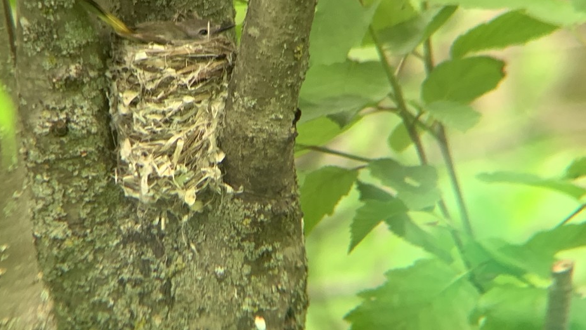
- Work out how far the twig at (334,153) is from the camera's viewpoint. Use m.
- The depth is 0.765 m.
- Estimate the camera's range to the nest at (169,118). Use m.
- Depth: 0.824 m.
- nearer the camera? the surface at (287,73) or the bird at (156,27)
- The surface at (287,73), by the look of it.
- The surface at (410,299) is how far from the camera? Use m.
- Close to 0.735 m.
